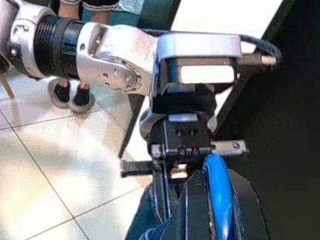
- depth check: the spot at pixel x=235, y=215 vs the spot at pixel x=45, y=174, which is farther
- The spot at pixel x=45, y=174.
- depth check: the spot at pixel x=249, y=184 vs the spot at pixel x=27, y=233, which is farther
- The spot at pixel x=27, y=233.
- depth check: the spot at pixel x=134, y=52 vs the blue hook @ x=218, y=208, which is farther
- The spot at pixel x=134, y=52.
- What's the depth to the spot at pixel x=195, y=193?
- ~8.4 centimeters.
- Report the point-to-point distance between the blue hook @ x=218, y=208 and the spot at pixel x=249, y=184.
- ~1.7 centimeters.
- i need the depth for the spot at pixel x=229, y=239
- ~7.2 centimeters.
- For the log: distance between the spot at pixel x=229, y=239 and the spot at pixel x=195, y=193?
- ~1.6 centimeters.
